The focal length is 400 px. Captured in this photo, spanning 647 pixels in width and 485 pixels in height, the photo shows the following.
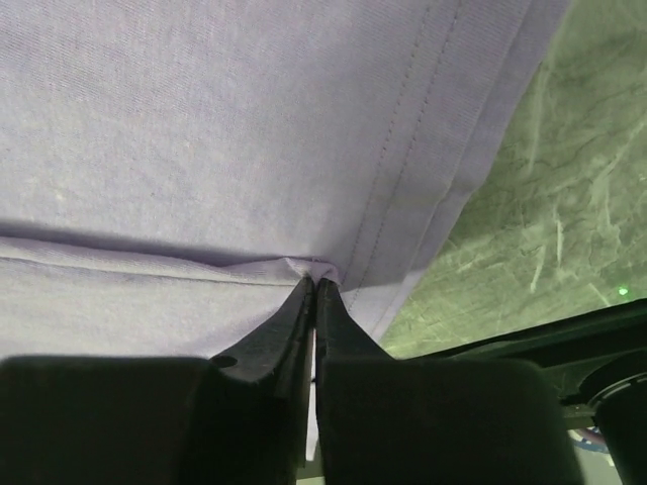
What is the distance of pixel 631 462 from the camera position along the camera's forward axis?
0.14 m

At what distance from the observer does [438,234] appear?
0.436 ft

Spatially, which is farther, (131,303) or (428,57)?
(131,303)

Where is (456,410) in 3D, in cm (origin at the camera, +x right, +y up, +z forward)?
(1.0, -1.3, 3.1)

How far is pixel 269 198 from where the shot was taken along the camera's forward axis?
0.416ft

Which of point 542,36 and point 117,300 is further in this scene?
point 117,300

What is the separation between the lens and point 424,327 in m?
0.17

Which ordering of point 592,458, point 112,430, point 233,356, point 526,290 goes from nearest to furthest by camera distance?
point 112,430 → point 233,356 → point 526,290 → point 592,458

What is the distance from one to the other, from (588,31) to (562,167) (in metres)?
0.04

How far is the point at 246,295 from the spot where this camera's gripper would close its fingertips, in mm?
30

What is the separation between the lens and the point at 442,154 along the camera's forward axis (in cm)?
11.2

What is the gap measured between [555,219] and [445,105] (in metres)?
0.06

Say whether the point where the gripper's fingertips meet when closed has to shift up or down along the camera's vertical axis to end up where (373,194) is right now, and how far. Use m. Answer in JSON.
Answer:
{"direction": "up", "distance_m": 0.033}

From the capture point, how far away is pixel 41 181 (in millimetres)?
125

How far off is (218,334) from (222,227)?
0.216 feet

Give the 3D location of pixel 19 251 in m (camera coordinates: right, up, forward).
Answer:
(-0.113, -0.004, 0.142)

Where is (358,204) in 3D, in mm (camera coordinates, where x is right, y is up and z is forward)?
(9, 11, 127)

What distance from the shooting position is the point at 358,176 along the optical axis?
0.392 feet

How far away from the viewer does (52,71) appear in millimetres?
101

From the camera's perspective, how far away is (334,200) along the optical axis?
0.413ft

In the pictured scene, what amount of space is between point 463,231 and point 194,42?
0.10 m

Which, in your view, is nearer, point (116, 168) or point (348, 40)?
point (348, 40)

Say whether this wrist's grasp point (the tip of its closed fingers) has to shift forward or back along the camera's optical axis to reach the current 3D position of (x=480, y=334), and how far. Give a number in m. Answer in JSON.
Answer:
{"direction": "forward", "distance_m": 0.021}

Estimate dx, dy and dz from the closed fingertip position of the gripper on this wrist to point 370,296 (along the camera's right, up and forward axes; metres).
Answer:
(0.021, -0.004, 0.007)

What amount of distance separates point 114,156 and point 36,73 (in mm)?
27

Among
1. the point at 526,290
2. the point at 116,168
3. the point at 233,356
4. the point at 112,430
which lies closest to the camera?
the point at 112,430

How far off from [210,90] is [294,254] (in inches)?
2.44
